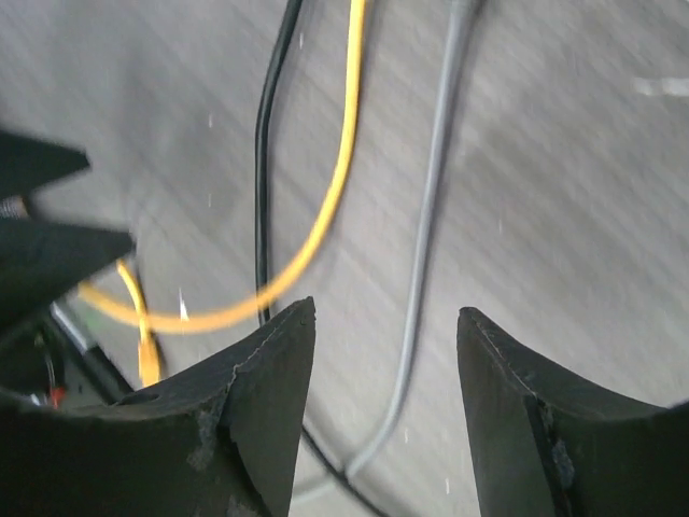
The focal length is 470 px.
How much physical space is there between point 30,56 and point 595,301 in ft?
1.24

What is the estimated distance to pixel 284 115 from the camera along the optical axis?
24.0cm

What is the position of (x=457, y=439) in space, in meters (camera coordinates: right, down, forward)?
(0.058, 0.094, 0.235)

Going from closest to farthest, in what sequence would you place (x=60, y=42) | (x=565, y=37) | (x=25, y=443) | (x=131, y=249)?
1. (x=25, y=443)
2. (x=565, y=37)
3. (x=131, y=249)
4. (x=60, y=42)

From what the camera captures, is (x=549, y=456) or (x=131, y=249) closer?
(x=549, y=456)

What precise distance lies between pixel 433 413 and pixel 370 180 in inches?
4.85

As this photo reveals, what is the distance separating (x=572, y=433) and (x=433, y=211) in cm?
16.7

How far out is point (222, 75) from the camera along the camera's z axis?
25.4 centimetres

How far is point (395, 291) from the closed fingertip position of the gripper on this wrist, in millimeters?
84

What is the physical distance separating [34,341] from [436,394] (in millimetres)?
329

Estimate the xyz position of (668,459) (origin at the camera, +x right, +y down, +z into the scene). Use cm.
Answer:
(2.8, 1.8, 3.8)

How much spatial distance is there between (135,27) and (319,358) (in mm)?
216

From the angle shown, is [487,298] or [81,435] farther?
[487,298]

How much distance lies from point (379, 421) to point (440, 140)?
0.508ft

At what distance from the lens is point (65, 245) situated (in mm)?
196

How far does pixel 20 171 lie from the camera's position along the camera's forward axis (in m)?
0.26

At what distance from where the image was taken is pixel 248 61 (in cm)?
24.3

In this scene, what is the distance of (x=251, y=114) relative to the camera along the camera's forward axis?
0.822 feet

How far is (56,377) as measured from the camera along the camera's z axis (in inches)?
15.41

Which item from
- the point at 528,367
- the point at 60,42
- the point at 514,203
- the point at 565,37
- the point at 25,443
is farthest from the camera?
the point at 60,42

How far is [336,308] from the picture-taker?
0.25m

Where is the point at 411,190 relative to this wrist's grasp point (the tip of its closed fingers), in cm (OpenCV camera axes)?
(2.0, -4.9, 6.5)

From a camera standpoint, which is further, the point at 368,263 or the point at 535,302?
the point at 368,263

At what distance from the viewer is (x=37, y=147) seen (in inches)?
10.26

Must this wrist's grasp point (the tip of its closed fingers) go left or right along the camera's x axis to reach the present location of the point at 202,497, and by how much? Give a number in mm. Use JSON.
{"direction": "left", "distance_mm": 32}

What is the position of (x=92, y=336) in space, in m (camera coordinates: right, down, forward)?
(-0.198, 0.062, 0.386)

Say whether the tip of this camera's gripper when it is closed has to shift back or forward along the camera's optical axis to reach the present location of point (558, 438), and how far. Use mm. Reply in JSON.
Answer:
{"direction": "back", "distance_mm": 94}
